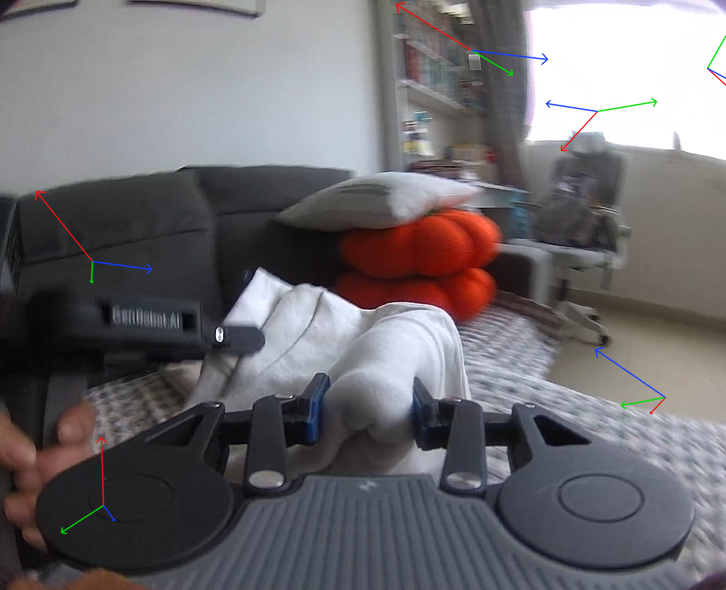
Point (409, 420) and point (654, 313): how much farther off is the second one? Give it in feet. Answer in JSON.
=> {"result_ft": 4.8}
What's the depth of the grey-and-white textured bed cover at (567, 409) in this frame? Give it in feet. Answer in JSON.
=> {"result_ft": 1.1}
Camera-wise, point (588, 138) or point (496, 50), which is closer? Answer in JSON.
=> {"result": "point (588, 138)"}
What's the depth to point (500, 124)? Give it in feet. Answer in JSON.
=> {"result_ft": 6.0}
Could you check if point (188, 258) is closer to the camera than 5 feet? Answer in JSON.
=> {"result": true}
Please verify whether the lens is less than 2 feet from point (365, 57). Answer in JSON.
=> {"result": false}
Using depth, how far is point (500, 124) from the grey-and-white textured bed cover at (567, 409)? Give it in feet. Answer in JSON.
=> {"result_ft": 6.7}
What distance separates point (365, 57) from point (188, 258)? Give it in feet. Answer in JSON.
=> {"result_ft": 4.1}
